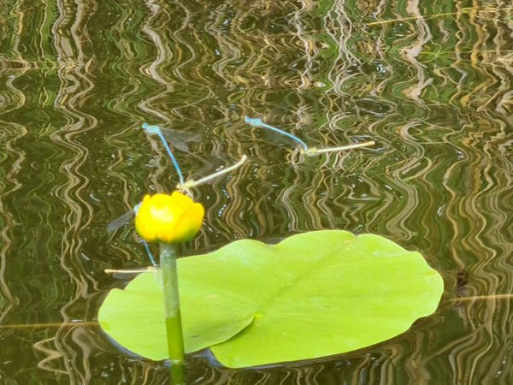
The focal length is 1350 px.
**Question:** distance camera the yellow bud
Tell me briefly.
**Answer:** 0.644m from the camera.

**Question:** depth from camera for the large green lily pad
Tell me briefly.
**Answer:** I'd say 0.743m.

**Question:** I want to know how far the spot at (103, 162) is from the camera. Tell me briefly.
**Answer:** 0.971m, roughly.

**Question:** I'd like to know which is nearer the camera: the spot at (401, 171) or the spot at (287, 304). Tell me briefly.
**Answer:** Looks like the spot at (287, 304).

